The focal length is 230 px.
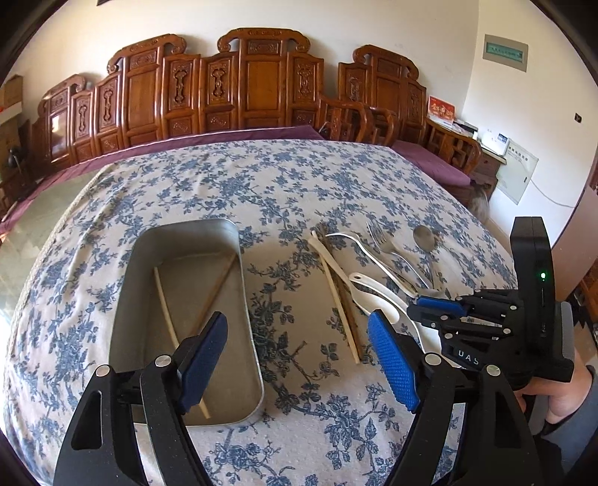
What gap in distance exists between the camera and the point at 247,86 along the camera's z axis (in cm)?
98.7

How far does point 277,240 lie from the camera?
1.019ft

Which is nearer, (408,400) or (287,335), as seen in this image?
(408,400)

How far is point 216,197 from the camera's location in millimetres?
371

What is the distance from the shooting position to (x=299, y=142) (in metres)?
0.635

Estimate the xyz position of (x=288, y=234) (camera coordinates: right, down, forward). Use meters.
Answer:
(-0.014, -0.028, 0.321)

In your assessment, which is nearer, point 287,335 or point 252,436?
point 252,436

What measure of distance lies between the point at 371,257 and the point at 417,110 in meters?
1.587

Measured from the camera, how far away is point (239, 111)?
1.055 m

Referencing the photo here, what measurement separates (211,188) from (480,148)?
1.369 m

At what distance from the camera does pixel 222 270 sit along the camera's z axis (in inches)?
10.27

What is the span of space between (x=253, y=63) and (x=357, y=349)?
1376mm

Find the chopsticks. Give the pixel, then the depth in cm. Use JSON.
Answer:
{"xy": [342, 299], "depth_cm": 24.9}

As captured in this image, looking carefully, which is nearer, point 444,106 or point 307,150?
point 307,150

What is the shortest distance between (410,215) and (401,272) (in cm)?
16.8

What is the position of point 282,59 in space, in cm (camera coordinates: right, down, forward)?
(-9.0, -108.3, 93.5)

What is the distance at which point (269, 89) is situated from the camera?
40.32 inches

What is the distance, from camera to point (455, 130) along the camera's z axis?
123.7 centimetres
